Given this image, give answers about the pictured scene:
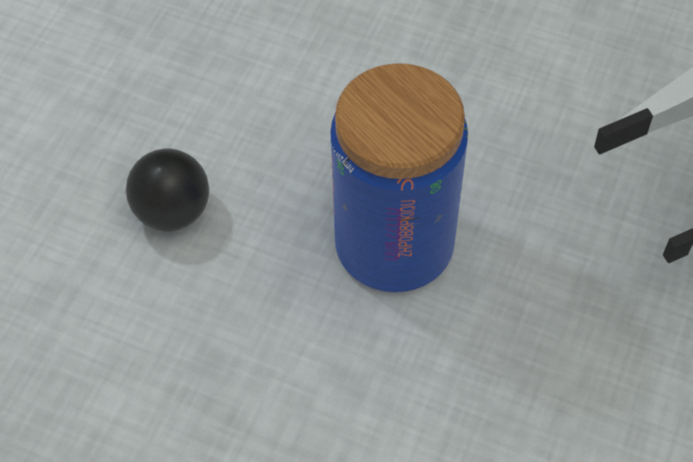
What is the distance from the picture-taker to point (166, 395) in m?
0.79

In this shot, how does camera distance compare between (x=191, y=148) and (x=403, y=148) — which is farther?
(x=191, y=148)

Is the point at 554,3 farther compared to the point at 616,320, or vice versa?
the point at 554,3

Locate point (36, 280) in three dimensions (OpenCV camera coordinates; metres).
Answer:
(-0.212, 0.034, 0.836)

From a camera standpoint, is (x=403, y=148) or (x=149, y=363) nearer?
(x=403, y=148)

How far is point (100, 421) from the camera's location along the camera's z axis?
783mm

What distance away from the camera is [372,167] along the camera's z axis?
705mm

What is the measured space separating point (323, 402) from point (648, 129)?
268 millimetres

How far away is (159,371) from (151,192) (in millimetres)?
118

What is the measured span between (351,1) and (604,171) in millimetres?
242

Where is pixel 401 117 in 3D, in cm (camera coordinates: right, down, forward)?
(3.2, -6.6, 71.4)

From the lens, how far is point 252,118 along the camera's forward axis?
0.90 meters

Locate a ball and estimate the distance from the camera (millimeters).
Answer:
(167, 190), 811 millimeters

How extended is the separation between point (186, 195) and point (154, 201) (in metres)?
0.02

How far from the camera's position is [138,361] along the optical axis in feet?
2.64

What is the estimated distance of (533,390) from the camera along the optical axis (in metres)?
0.79

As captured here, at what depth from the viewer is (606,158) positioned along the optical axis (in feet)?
2.89

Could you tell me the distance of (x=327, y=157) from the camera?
0.89m
